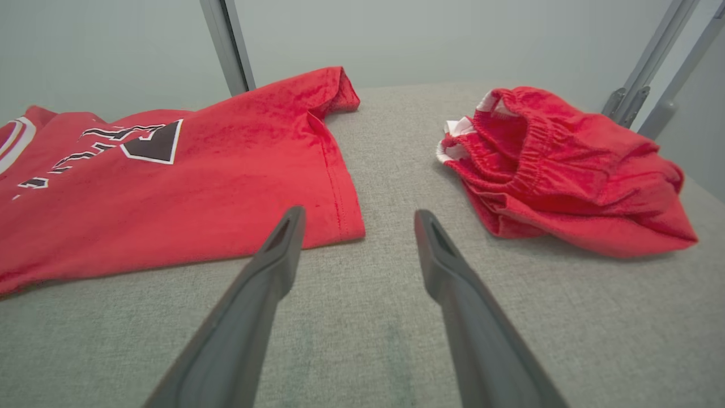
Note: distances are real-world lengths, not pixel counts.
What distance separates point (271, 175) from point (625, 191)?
0.802 ft

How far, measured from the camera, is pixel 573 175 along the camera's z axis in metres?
0.172

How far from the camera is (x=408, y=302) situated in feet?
0.535

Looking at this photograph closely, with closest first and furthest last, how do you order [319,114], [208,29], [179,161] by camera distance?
[179,161] → [319,114] → [208,29]

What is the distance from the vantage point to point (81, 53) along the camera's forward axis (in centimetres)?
56.3

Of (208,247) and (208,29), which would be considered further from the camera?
(208,29)

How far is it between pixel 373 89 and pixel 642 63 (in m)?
0.796

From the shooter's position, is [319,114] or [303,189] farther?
[319,114]

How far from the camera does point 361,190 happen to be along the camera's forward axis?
0.225m

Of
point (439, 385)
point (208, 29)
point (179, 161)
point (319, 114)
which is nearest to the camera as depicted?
point (439, 385)

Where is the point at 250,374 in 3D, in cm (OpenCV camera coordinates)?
(-2.5, 4.0, 6.2)

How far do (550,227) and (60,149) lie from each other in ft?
1.377

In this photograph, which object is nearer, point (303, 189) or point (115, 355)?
point (115, 355)

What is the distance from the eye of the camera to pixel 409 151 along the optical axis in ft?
0.872

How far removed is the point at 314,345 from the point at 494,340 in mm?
111

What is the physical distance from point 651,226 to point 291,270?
23.6cm

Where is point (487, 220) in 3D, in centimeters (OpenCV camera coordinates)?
(9.0, 1.4, 19.8)

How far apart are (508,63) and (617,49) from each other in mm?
287

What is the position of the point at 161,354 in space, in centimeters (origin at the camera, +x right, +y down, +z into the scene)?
(-10.6, 8.2, 14.3)

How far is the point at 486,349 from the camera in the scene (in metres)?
0.061

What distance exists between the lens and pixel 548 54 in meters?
0.669

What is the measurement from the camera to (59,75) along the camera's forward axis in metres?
0.584

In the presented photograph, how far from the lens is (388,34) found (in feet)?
2.009
